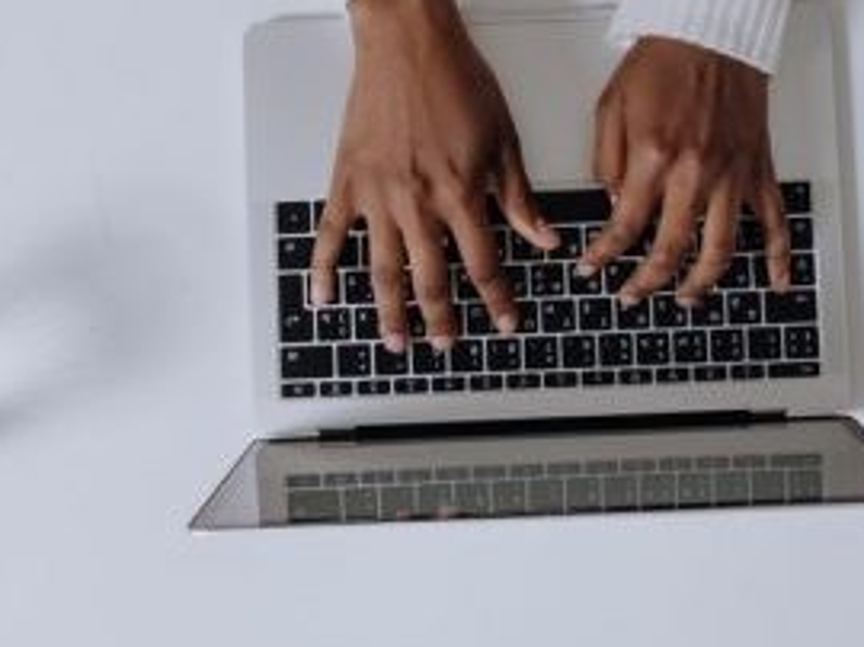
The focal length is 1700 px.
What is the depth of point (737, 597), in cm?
87.6
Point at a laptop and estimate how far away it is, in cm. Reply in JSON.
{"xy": [571, 344], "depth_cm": 84.1}
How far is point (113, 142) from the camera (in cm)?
86.5
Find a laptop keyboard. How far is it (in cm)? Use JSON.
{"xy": [548, 318], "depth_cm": 84.2}
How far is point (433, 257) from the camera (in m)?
0.826
